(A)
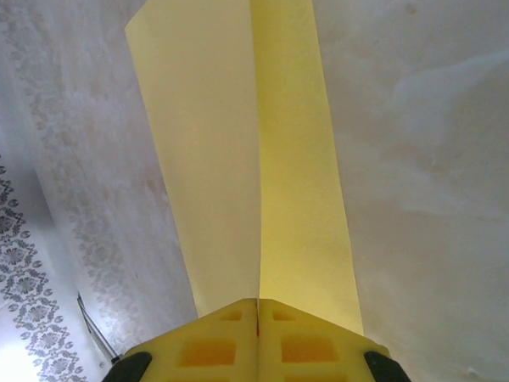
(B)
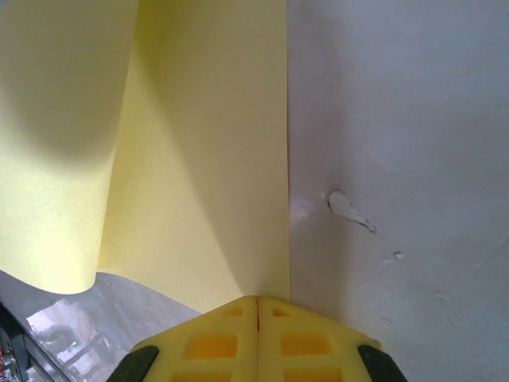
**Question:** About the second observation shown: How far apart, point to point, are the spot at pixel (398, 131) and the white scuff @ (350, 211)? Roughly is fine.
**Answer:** 2 cm

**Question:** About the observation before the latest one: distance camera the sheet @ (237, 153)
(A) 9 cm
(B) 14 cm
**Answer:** A

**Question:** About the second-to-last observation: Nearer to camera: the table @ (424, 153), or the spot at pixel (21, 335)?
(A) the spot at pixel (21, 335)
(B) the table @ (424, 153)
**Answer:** B

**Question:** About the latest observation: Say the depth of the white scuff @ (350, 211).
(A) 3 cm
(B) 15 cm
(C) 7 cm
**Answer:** C

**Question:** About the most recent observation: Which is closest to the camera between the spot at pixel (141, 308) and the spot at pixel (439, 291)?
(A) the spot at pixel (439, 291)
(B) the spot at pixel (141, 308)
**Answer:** A

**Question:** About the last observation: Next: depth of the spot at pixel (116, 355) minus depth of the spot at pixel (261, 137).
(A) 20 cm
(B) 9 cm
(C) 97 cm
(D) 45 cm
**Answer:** B

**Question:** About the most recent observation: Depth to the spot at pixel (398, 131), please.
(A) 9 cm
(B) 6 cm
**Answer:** B

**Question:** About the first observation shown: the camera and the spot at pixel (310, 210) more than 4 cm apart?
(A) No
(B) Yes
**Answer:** B

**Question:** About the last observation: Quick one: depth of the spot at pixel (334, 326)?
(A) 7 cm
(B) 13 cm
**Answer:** A

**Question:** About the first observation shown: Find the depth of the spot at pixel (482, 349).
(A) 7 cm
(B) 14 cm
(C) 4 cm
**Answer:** A

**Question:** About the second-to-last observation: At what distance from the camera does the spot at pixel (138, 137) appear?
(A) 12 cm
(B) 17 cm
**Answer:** B

